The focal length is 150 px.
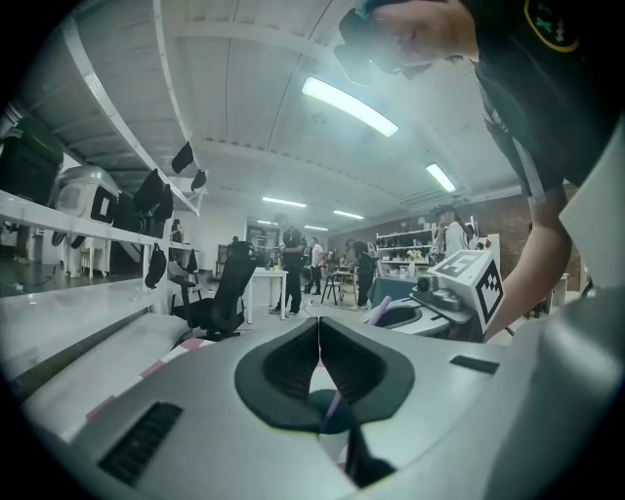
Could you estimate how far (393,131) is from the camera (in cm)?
139.7

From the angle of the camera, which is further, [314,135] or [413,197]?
[413,197]

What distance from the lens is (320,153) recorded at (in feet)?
8.19

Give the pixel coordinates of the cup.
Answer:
[322, 402]

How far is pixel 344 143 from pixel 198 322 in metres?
3.14

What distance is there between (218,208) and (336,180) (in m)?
3.67

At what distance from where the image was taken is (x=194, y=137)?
1761mm

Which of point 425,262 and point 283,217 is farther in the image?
point 283,217

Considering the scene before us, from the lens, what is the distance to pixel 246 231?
172.12 inches

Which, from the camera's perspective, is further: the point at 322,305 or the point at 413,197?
the point at 413,197

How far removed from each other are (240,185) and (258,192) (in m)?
0.57

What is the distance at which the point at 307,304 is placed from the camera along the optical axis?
302.9 cm

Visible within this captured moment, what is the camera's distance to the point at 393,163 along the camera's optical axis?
8.095 feet

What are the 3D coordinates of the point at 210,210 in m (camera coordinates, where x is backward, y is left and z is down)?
(-4.034, 3.222, -1.184)

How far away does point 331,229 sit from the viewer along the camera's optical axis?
16.702 ft

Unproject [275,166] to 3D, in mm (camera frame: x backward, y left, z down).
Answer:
(-2778, 761, -1690)

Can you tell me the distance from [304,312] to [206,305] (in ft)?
5.66

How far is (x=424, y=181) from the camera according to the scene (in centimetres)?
279.7
